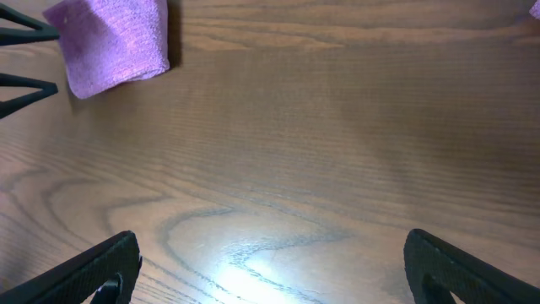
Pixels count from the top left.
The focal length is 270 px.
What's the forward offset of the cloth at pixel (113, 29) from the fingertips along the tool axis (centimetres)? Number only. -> 29.1
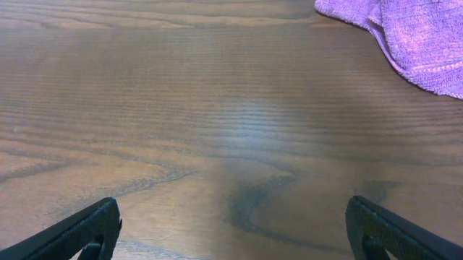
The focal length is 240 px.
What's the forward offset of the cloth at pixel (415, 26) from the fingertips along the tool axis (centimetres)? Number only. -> 15.0
